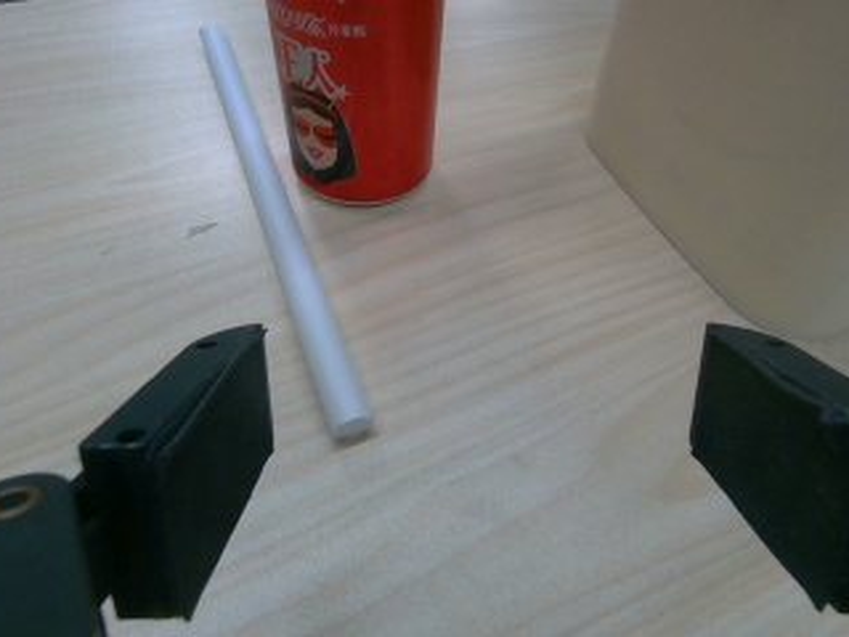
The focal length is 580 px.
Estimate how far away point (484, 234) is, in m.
0.22
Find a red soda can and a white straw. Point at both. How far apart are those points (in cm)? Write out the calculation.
Red soda can: pixel (356, 46), depth ≈ 16.9 cm
White straw: pixel (348, 415), depth ≈ 16.0 cm
Offset in the image plane ≈ 10.7 cm
Depth offset = 16.9 - 16.0 = 0.9 cm
Total distance = √(offset in the image plane² + depth offset²) = √(10.7² + 0.9²) = 10.7 cm
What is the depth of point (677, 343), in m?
0.20
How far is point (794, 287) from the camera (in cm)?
18.4
